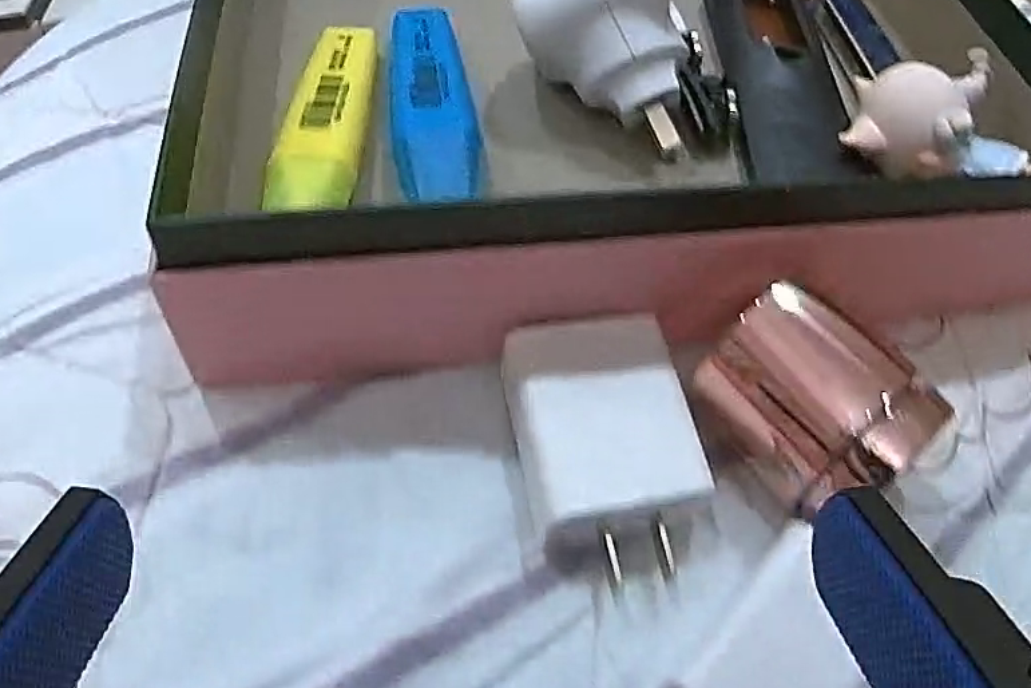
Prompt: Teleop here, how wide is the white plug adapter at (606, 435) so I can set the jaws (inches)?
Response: Approx. 1.6 in

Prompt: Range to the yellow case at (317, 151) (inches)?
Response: Approx. 9.1 in

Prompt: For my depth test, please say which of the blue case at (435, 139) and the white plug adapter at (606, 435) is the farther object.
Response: The blue case

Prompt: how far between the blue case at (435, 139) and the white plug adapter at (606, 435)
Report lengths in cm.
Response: Approx. 10.2 cm

